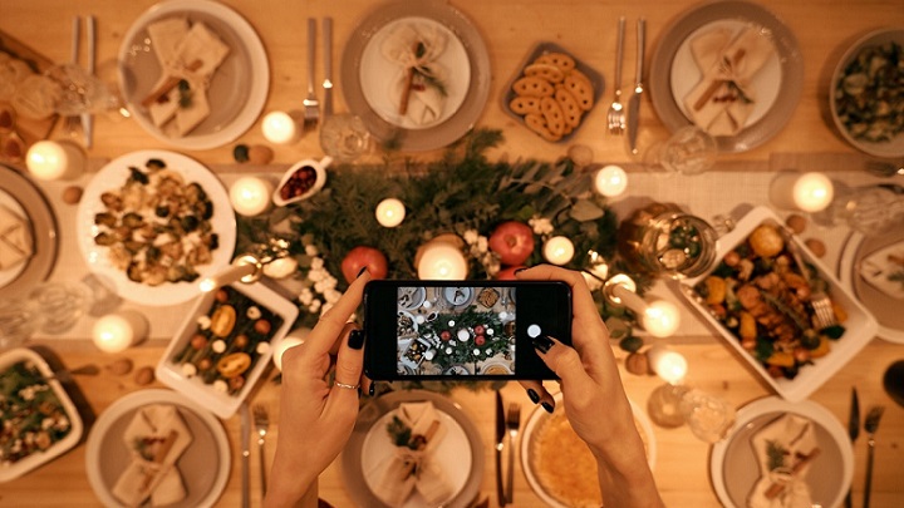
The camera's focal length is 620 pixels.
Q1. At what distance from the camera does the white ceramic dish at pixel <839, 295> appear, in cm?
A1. The depth of the white ceramic dish at pixel <839, 295> is 101.0 cm.

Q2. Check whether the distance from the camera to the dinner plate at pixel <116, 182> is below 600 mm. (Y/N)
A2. N

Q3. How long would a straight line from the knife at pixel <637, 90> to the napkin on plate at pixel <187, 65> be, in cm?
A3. Measured in 3D, the distance from the knife at pixel <637, 90> to the napkin on plate at pixel <187, 65> is 75.7 cm.

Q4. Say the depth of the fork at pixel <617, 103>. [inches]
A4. The fork at pixel <617, 103> is at a depth of 41.5 in.

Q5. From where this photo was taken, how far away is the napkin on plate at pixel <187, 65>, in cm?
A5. The estimated depth of the napkin on plate at pixel <187, 65> from the camera is 104.0 cm.

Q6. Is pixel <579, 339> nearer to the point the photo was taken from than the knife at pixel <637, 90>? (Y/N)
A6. Y

